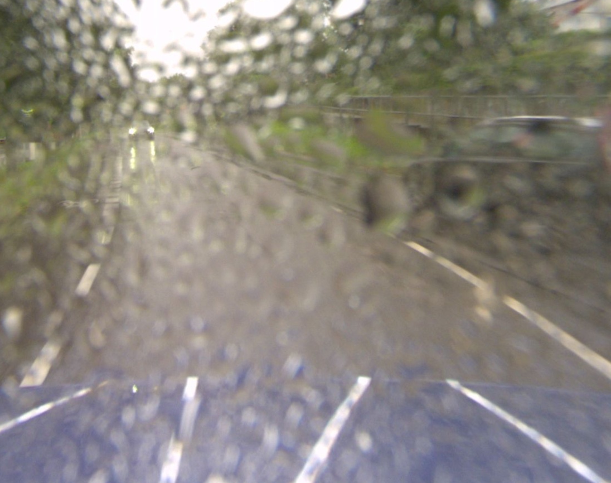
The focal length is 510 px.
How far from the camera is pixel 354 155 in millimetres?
17151

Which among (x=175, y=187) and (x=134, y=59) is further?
(x=134, y=59)

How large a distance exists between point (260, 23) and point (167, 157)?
32529 millimetres

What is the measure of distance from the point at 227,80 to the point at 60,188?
2386 cm

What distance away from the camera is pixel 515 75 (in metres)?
15.8

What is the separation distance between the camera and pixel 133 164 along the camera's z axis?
1761 centimetres

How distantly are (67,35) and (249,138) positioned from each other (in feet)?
47.8

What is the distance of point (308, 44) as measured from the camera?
5077cm

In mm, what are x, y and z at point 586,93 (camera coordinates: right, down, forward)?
(6283, -3471, 12885)

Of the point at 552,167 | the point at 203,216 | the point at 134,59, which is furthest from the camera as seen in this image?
the point at 134,59

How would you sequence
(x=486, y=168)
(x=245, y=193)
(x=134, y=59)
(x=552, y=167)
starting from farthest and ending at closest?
1. (x=134, y=59)
2. (x=245, y=193)
3. (x=486, y=168)
4. (x=552, y=167)

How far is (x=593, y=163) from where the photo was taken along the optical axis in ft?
19.9

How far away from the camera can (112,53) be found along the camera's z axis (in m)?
29.2

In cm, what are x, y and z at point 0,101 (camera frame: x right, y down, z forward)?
(-1018, -441, 1486)

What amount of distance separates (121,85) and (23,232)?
27409 mm

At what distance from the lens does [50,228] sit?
300 inches

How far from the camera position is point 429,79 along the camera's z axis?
20.0m

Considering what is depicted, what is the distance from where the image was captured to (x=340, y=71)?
47999 millimetres

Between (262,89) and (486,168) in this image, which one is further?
(262,89)

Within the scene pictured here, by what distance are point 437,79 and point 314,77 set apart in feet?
106

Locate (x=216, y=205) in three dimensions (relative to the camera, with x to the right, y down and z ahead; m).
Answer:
(-1.70, -0.63, 9.47)

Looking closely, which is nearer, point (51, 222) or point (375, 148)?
point (51, 222)

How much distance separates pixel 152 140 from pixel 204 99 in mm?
12946
